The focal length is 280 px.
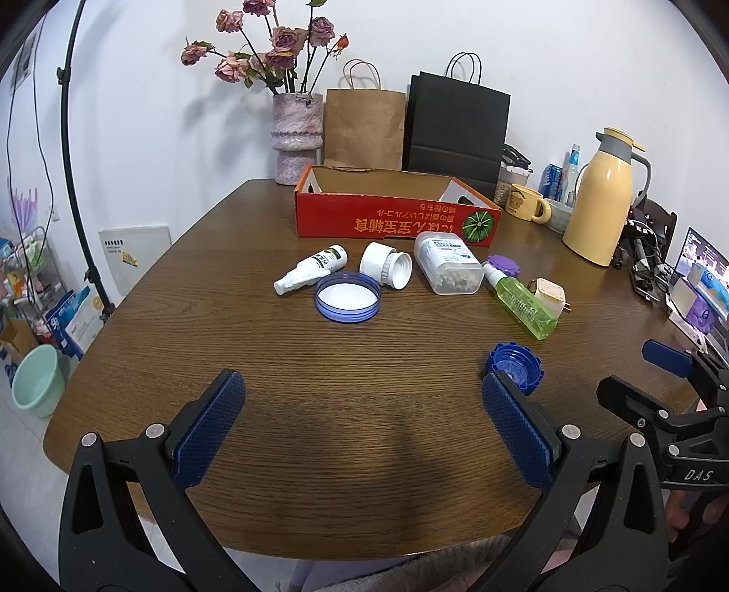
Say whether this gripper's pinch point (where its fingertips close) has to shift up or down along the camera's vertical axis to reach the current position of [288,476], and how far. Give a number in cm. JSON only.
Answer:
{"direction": "down", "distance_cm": 8.1}

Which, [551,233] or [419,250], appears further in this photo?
[551,233]

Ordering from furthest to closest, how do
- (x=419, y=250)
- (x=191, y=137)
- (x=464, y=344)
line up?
(x=191, y=137) > (x=419, y=250) > (x=464, y=344)

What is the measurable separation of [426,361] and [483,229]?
287 mm

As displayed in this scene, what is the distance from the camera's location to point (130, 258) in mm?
837

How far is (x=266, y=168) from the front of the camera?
0.720m

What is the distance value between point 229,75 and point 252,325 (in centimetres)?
51.7

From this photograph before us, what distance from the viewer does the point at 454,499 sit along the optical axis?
132mm

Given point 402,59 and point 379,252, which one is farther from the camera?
point 402,59

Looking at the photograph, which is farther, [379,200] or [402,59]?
[402,59]

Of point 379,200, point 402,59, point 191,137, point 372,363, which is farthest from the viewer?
point 191,137

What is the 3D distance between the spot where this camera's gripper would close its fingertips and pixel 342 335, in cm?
12.0

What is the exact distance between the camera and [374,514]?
0.125 m

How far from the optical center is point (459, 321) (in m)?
0.278

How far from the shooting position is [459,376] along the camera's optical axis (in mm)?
219

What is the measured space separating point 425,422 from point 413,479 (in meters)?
0.046

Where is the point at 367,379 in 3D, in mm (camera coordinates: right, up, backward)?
(4, -71, -212)

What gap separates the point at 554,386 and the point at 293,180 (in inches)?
26.27

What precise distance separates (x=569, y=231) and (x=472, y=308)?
1.448 ft

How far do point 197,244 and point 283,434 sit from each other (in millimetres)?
335

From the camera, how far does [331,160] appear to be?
0.677m

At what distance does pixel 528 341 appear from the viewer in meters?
0.258

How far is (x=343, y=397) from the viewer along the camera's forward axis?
0.196 m

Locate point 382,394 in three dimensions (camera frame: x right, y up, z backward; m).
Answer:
(0.015, -0.079, -0.201)

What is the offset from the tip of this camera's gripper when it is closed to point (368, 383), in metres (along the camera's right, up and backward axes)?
(0.005, -0.038, -0.078)

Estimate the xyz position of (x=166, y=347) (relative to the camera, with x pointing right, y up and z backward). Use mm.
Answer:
(-180, -54, -210)

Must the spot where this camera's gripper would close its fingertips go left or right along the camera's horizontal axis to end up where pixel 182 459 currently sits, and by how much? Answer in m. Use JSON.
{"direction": "left", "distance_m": 0.048}
